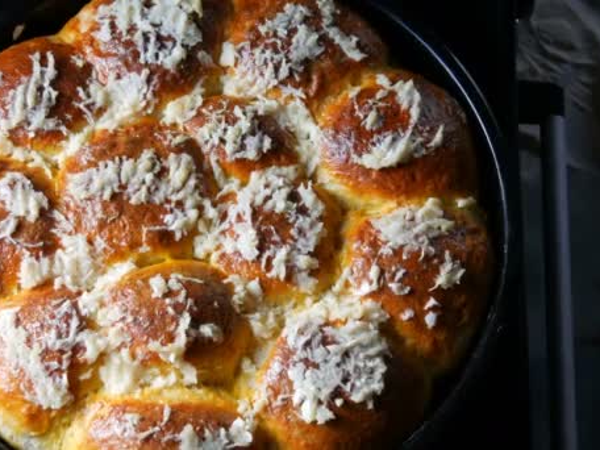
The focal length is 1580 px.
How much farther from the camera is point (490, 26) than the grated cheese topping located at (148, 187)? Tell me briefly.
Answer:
by 139 millimetres
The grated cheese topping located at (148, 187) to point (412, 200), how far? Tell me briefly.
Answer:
About 123 millimetres, straight-line.
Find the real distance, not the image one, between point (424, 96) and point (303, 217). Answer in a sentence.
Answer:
I get 92 millimetres.
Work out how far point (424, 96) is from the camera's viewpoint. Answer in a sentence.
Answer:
I'd say 747 millimetres.
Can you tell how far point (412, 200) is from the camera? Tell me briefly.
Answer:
Close to 729 millimetres.
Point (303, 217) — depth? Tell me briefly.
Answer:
706 millimetres from the camera.
